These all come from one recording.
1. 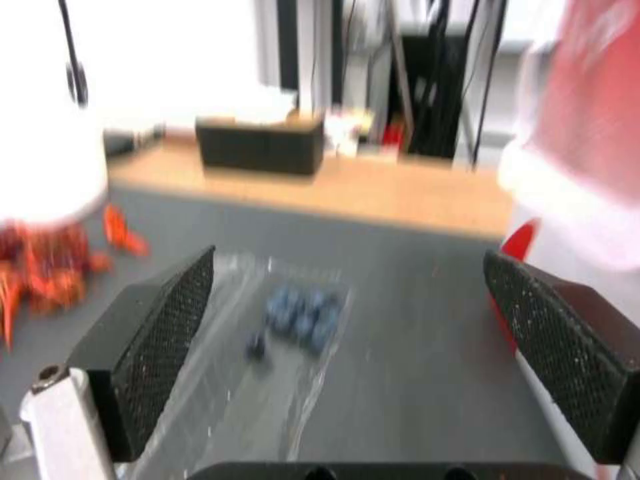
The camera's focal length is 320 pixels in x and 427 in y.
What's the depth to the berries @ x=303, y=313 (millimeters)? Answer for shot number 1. Somewhere near 345 millimeters.
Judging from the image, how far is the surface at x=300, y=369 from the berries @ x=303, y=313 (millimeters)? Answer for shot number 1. It comes to 58 millimeters.
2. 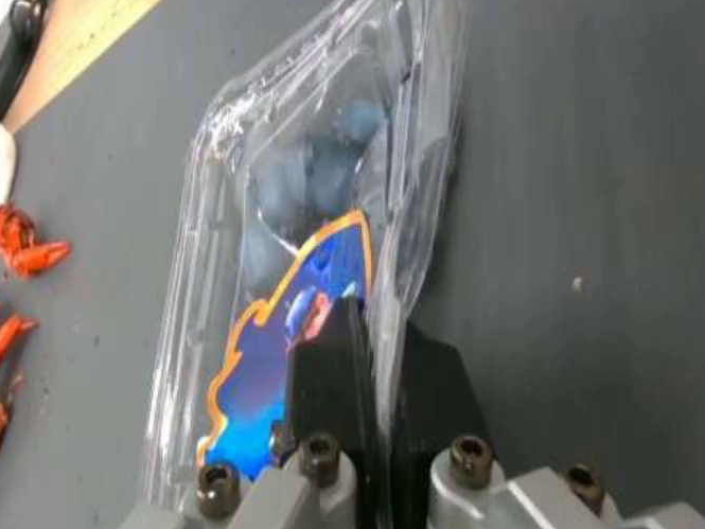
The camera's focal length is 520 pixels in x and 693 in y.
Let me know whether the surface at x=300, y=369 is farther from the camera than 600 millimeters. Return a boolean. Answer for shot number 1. false
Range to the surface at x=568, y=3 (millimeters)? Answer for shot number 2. Maybe 157 millimeters.
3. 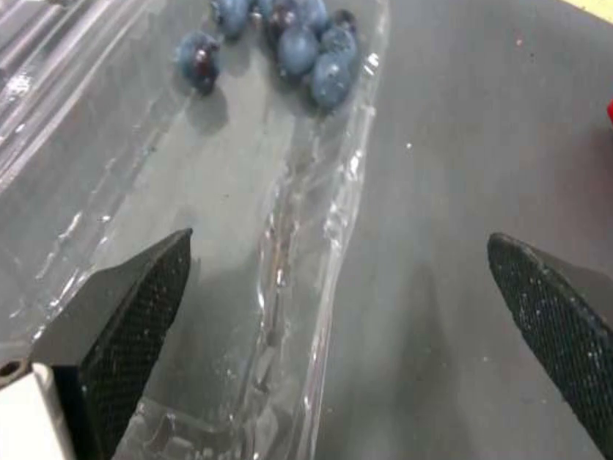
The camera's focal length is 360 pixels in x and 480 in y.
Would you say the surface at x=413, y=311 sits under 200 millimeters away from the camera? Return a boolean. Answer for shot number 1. false
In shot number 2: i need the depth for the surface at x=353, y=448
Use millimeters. Maybe 92 millimeters.
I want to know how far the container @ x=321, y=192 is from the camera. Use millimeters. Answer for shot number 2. 163 millimeters, roughly.
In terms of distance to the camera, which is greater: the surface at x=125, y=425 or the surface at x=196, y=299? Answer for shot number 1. The farther one is the surface at x=196, y=299.
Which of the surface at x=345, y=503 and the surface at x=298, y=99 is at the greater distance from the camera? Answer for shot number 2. The surface at x=298, y=99 is further.
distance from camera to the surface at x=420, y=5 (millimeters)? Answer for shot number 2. Maybe 166 millimeters.
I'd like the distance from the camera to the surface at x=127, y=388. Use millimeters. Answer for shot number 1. It's about 70 millimeters away.
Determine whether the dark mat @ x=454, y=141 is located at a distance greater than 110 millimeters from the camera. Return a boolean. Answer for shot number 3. true
